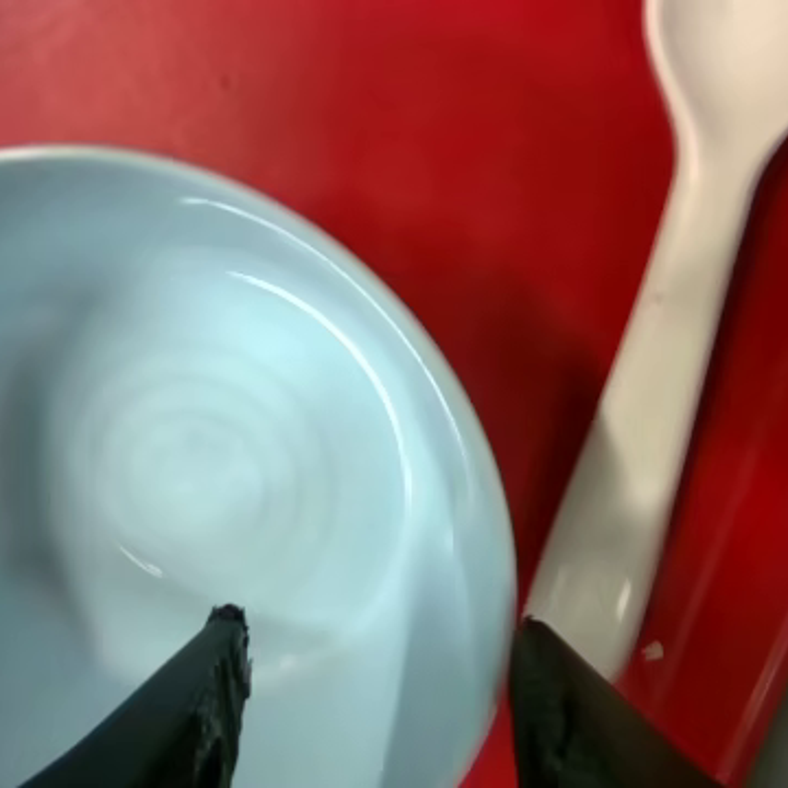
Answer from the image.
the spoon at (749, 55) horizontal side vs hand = right
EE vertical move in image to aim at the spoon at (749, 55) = up
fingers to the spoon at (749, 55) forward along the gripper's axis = 0.053 m
